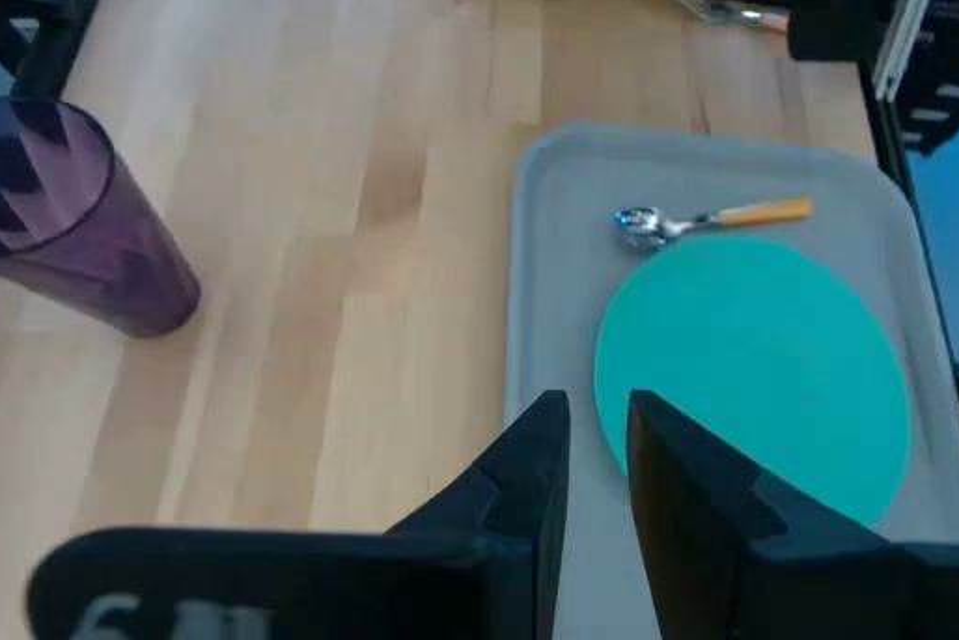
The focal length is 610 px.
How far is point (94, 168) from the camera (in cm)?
33.8
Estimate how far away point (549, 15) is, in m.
0.597
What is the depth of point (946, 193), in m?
1.764
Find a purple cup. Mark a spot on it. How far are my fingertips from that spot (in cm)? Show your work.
Where the fingertips would meet: at (593, 416), depth ≈ 11.0 cm
Purple cup: at (43, 211), depth ≈ 34.7 cm
Forward = object depth − fingertip depth = 34.7 − 11.0 = 23.7 cm
Right of the fingertips ≈ -29.7 cm
Down from the fingertips ≈ -7.7 cm
Distance = √(forward² + right² + down²) = √(23.7² + (-29.7)² + (-7.7)²) = 38.8 cm
